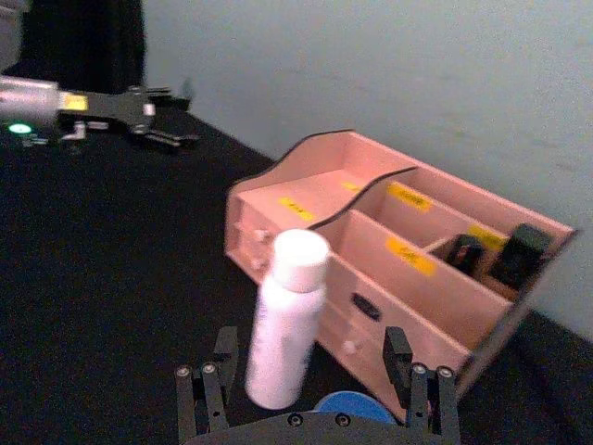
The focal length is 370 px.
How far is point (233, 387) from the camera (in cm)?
29.5
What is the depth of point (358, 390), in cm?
30.9
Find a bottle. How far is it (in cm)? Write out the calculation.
Pixel: (288, 320)
Edge pixels: (255, 312), (317, 326)
Size in the image = √((317 − 255)² + (326 − 312)²) = 64 px
Physical size ≈ 4.2 cm
Distance from the camera = focal length × physical size ÷ size in the image = 370 × 4.2 ÷ 64 = 24.3 cm
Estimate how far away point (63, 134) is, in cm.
40.4
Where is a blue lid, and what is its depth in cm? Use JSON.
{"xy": [347, 404], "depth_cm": 23.7}
